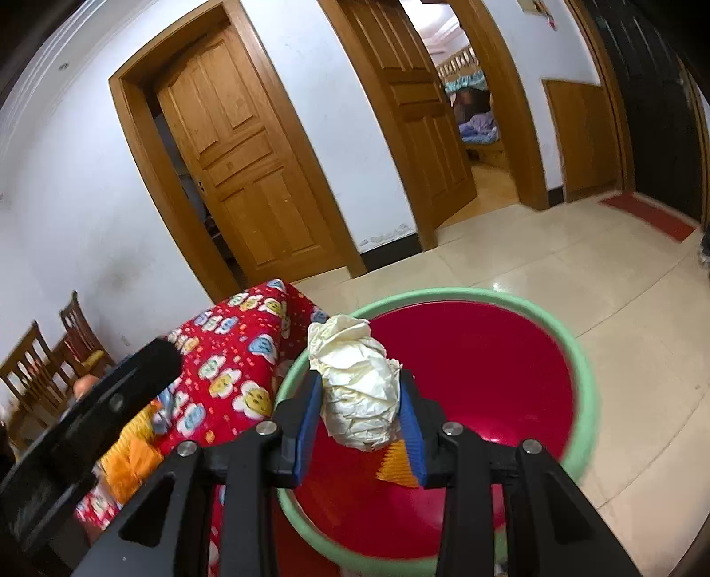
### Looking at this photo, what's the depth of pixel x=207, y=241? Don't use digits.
One hundred fifty-nine centimetres.

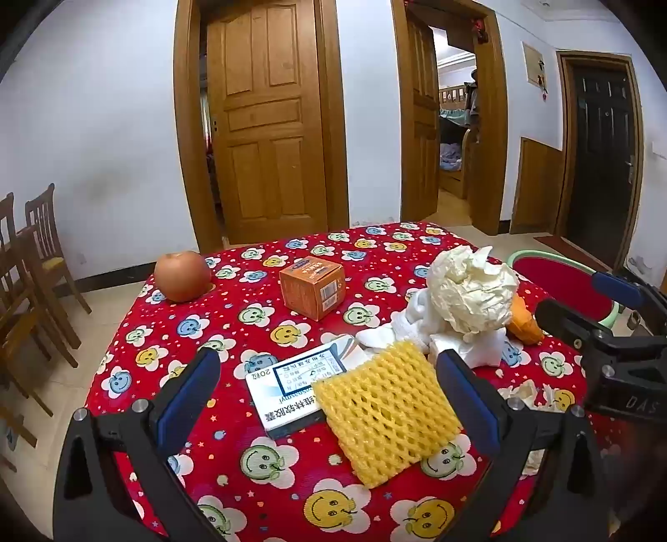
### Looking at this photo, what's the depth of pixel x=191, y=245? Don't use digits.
One hundred forty-eight centimetres.

